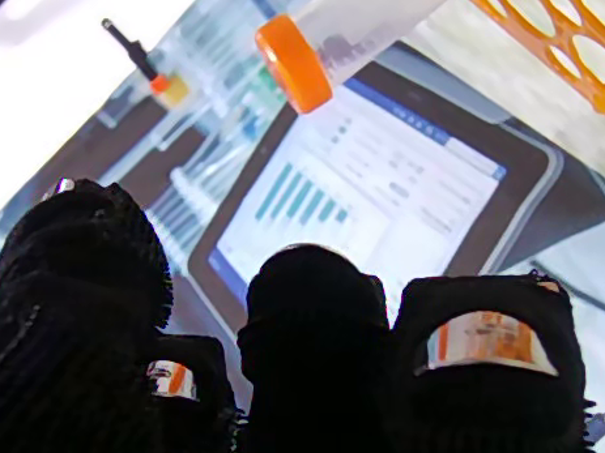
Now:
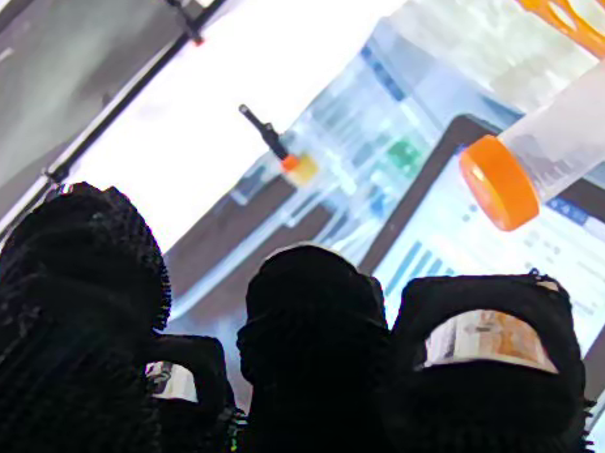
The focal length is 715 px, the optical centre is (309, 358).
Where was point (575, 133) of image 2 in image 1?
[367, 13]
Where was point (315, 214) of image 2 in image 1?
[187, 138]
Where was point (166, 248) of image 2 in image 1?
[32, 174]
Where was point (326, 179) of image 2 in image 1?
[197, 101]
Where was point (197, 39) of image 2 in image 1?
out of view
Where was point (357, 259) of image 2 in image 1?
[229, 182]
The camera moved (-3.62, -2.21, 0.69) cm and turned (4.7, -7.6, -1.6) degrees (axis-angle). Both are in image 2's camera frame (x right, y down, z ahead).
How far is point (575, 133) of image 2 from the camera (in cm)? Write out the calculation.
In image 1: (367, 13)
Lens distortion: small
Without the rotation = (367, 13) rotated by (-4.7, 7.6, 1.6) degrees = (469, 80)
Shift in x = 469 - 575 = -106 px
Pixels from centre = 469 - 309 = 160 px
Depth = (focal length × move right - pixels from centre × move ahead) / shift = (715 × (-3.62) - 160 × 0.69) / (-106) = (-2588.3 - 110.4) / (-106) = -2698.7 / (-106) = 25.5 cm
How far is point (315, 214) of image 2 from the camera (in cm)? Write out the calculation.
In image 1: (187, 138)
Lens distortion: small
Without the rotation = (187, 138) rotated by (-4.7, 7.6, 1.6) degrees = (290, 201)
Shift in x = 290 - 315 = -25 px
Pixels from centre = 290 - 309 = -19 px
Depth = (focal length × move right - pixels from centre × move ahead) / shift = (715 × (-3.62) - (-19) × 0.69) / (-25) = (-2588.3 - (-13.11)) / (-25) = -2575.19 / (-25) = 103.0 cm
